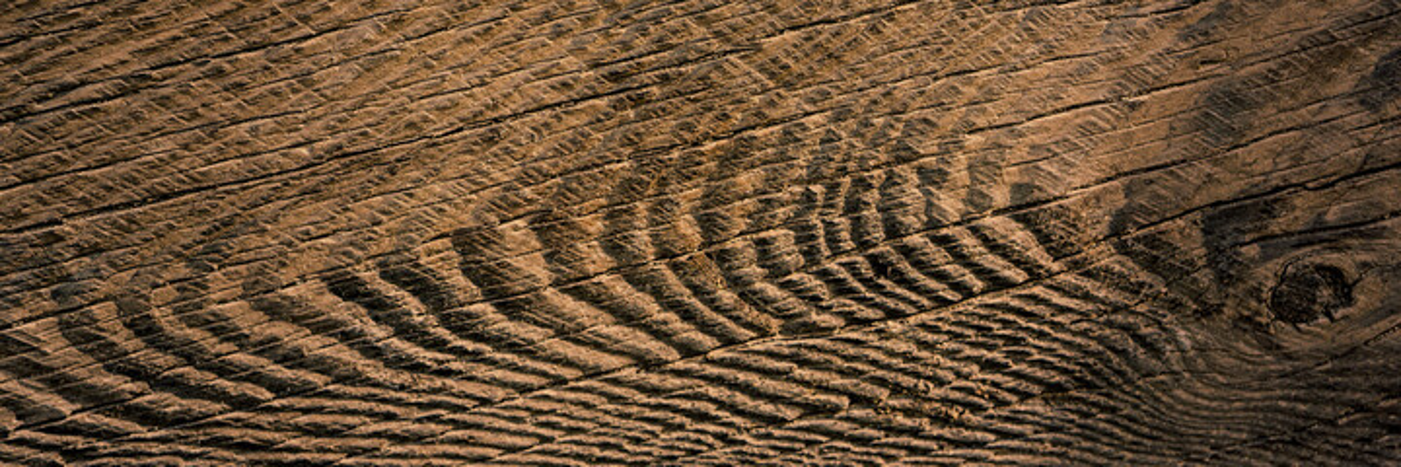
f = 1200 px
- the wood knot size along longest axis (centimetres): 2
